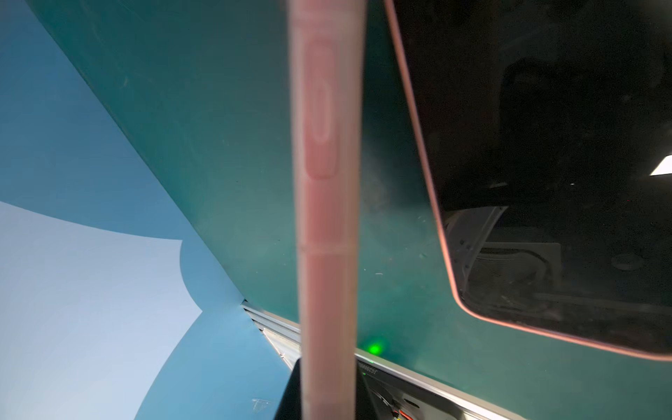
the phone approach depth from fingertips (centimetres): 1.1
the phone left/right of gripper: right
